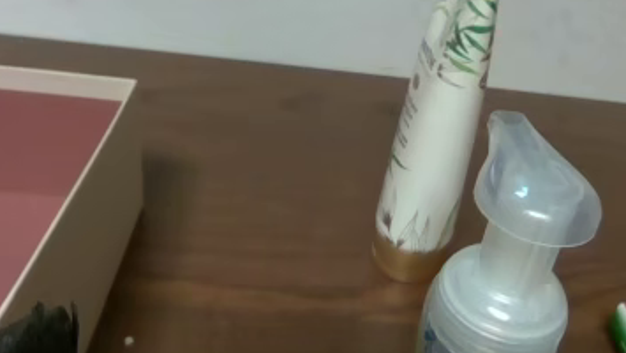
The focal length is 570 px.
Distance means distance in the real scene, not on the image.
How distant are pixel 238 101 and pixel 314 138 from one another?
0.090 metres

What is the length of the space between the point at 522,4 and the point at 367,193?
0.968ft

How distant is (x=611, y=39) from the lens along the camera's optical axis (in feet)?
1.929

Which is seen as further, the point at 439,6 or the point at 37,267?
the point at 439,6

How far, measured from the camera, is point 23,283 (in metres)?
0.207

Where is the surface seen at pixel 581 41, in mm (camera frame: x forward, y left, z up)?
(590, -290, 146)

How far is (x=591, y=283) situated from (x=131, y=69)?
447mm

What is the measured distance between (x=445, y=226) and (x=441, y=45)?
11.2 centimetres

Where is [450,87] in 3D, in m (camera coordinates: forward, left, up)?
(0.279, -0.069, 0.044)

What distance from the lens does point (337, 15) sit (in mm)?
581

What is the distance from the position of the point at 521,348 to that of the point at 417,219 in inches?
6.55

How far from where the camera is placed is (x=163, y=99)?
0.521 meters

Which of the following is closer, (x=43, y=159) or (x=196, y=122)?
(x=43, y=159)

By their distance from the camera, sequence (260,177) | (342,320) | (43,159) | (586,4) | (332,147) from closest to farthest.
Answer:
1. (342,320)
2. (43,159)
3. (260,177)
4. (332,147)
5. (586,4)

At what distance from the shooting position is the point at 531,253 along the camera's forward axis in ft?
0.507

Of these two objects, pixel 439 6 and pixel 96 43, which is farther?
pixel 96 43

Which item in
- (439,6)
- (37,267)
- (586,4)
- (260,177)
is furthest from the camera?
(586,4)

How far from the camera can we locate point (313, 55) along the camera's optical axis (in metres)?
0.608

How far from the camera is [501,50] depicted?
599 mm

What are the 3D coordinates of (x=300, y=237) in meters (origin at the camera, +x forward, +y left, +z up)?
(0.381, 0.007, -0.040)

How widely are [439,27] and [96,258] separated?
0.205m

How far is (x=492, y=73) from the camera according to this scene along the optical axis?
61.4cm

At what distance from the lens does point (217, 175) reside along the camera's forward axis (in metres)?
0.431
